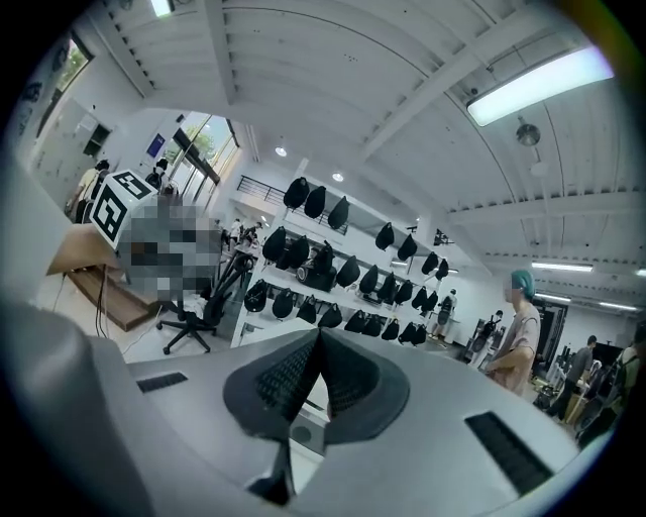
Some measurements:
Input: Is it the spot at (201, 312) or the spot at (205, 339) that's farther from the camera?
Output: spot at (205, 339)
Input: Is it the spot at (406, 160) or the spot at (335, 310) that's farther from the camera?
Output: spot at (406, 160)
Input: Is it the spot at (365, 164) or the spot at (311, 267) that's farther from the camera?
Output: spot at (365, 164)
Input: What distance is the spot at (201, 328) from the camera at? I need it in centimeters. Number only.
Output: 132
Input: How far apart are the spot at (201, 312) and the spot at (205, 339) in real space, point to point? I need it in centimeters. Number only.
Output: 53
